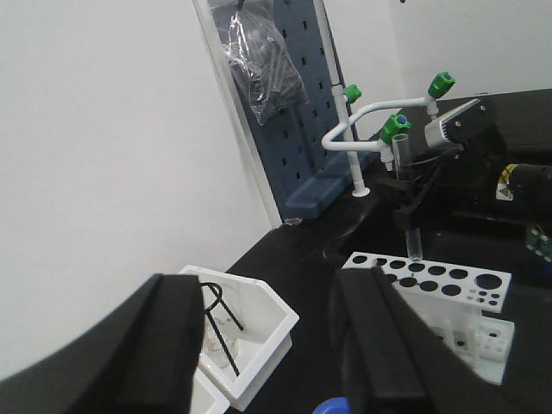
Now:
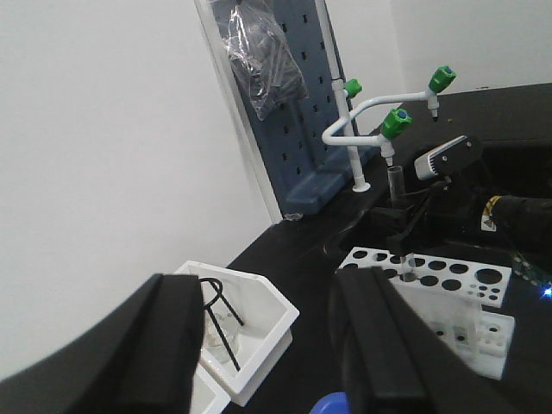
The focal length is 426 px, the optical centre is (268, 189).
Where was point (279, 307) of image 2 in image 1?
[278, 312]
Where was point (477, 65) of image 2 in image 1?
[476, 72]
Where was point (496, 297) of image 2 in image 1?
[496, 303]
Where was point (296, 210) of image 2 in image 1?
[295, 214]
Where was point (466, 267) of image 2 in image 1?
[465, 273]
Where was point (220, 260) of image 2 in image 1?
[219, 264]
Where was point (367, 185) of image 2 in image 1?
[367, 190]
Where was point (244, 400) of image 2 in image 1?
[243, 405]
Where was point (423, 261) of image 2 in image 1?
[422, 266]
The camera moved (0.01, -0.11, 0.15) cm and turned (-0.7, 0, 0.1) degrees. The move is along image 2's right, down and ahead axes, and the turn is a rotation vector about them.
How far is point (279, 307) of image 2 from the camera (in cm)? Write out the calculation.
Same point in image 1: (278, 312)
Lens distortion: small
Corrected for the turn = (278, 312) rotated by (0.7, 0, -0.1) degrees = (278, 306)
Parallax in x = 278 − 279 = -1 px, too small to triangulate
Depth ≈ 66.5 cm
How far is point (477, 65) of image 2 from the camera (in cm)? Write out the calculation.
Same point in image 1: (476, 72)
Lens distortion: small
Corrected for the turn = (476, 72) rotated by (0.7, 0, -0.1) degrees = (477, 66)
Parallax in y = 66 − 65 = 1 px, too small to triangulate
Depth ≈ 141.5 cm
